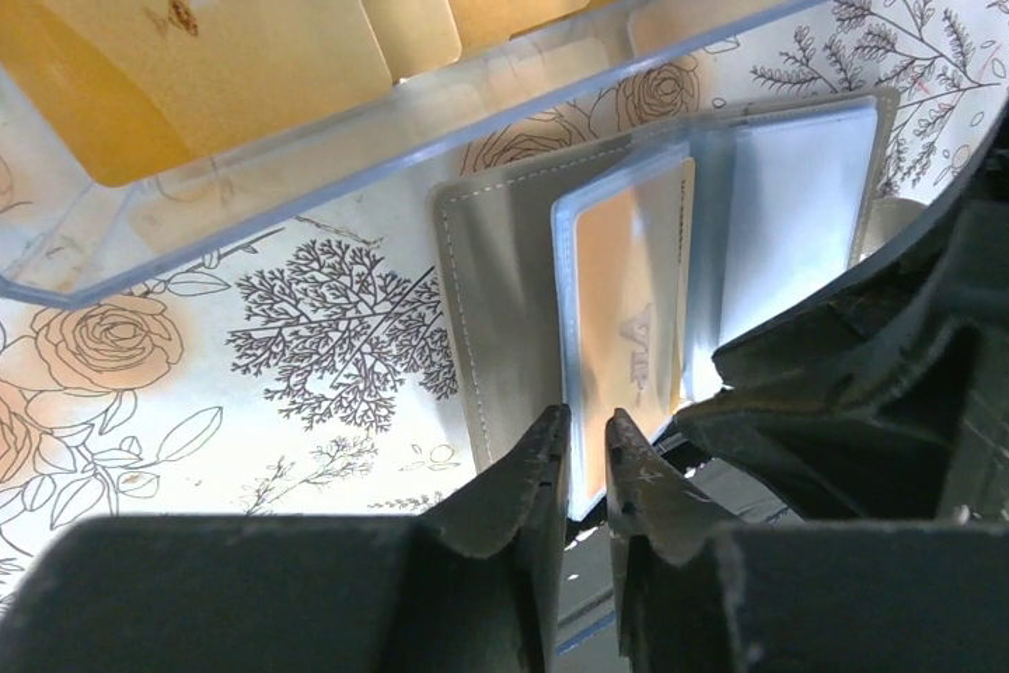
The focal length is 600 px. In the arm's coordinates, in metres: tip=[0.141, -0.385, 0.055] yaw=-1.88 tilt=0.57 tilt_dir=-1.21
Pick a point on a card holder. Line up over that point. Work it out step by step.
Card holder: pixel (725, 195)
Going straight down, the gripper lands at: (525, 342)
Offset right in the picture ≈ 0.061 m
Offset up in the picture ≈ 0.038 m
Picture right, in the arm's axes = (cos(yaw), sin(yaw)) = (cos(-1.88), sin(-1.88)) = (-0.304, -0.953)
Picture up, in the arm's axes = (-sin(yaw), cos(yaw)) = (0.953, -0.304)
Move = offset right × picture right + offset up × picture up = 0.061 × (-0.304, -0.953) + 0.038 × (0.953, -0.304) = (0.018, -0.070) m
Goal = tip + move = (0.141, -0.385) + (0.018, -0.070) = (0.159, -0.455) m
Distance to move = √(0.018² + (-0.070)²) = 0.072 m
Lined up to begin with (within 0.02 m)? 0.072 ≥ 0.02, so no
